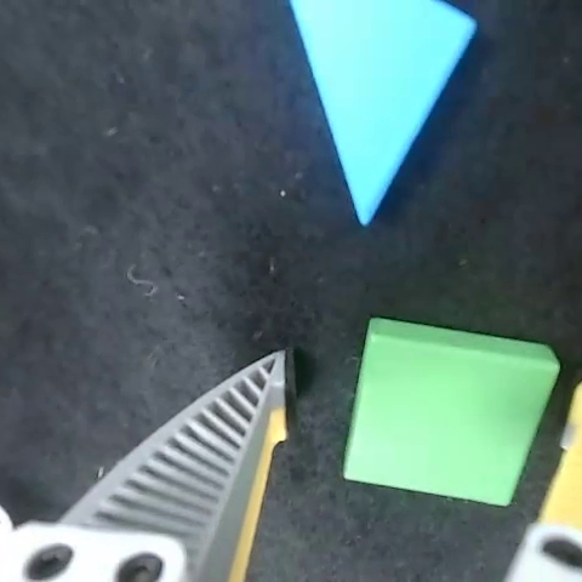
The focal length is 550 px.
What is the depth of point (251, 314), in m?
0.108
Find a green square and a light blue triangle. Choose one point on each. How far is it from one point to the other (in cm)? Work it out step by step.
Green square: pixel (448, 410), depth ≈ 10.4 cm
Light blue triangle: pixel (381, 73), depth ≈ 8.2 cm
Offset in the image plane ≈ 5.7 cm
Depth offset = 10.4 - 8.2 = 2.2 cm
Distance = sqrt(offset in the image plane^2 + depth offset^2) = sqrt(5.7^2 + 2.2^2) = 6.1 cm
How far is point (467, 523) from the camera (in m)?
0.126
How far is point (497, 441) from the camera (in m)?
0.106
